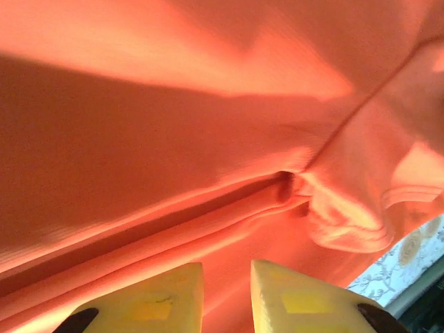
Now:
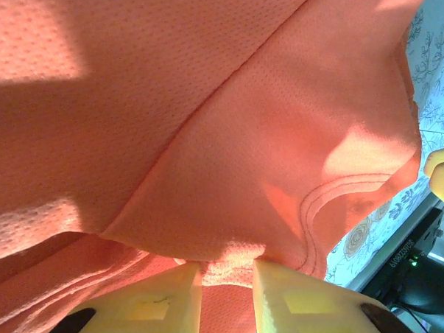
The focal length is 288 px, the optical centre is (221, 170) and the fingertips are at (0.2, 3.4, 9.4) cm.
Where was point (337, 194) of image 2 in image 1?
[401, 199]
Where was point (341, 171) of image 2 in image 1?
[405, 180]
